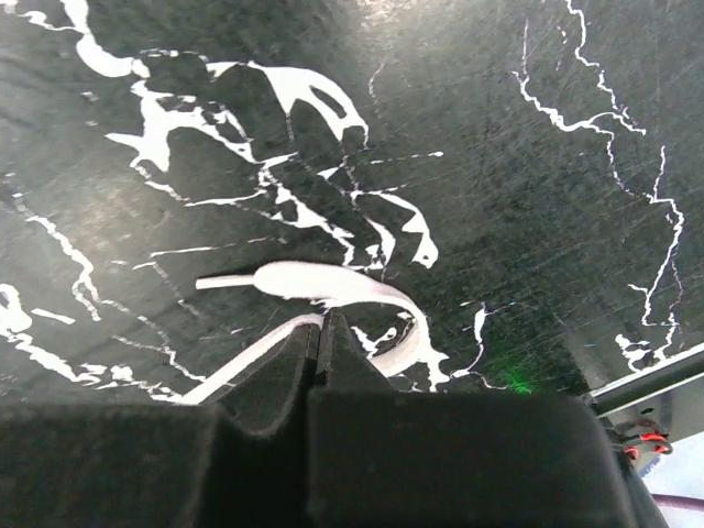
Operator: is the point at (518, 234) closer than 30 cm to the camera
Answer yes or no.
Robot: Yes.
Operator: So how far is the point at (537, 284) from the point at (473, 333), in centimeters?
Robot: 3.0 cm.
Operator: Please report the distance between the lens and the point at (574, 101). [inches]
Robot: 4.8 in.
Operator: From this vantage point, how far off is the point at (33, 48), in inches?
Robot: 3.8 in.
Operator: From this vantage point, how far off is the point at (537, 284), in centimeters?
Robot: 16.7 cm.
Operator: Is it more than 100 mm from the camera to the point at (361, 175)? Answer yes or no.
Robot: Yes.
